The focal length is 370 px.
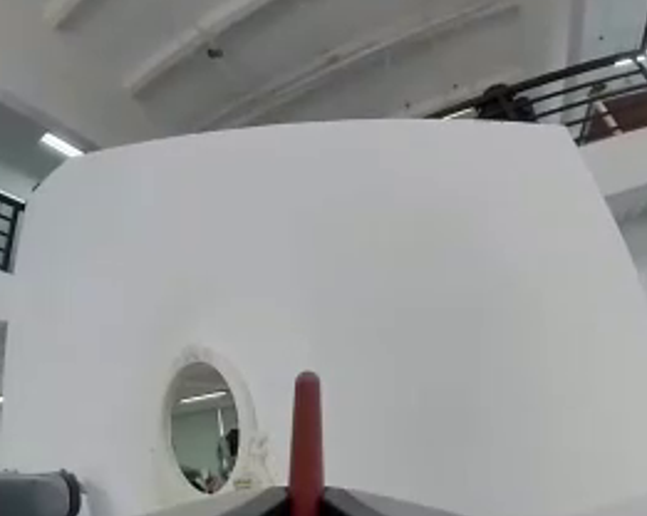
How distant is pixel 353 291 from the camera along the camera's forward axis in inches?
54.69

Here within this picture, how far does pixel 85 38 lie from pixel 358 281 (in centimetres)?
533.8

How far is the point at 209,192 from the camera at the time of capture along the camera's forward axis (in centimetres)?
191.7

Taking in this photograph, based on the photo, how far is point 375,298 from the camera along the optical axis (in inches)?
52.75

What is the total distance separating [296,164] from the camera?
172.5 cm

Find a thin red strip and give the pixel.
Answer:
(308, 465)

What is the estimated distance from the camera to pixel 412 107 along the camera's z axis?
631.6 centimetres

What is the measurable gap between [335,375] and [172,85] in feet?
17.963

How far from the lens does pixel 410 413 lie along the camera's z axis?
1.142 metres

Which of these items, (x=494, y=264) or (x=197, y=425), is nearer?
(x=494, y=264)

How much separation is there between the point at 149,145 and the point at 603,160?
3.361 m

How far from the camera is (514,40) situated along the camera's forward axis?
204.52 inches

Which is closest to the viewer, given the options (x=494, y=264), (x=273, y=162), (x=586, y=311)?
(x=586, y=311)

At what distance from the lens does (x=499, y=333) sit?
44.10 inches

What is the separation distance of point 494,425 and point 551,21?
17.324ft

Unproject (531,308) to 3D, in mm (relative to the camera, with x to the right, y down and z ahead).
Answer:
(669, 148, 1106)

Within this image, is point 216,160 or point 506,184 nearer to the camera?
point 506,184

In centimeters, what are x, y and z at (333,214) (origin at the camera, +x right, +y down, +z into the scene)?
(4.1, -18.0, 154.5)
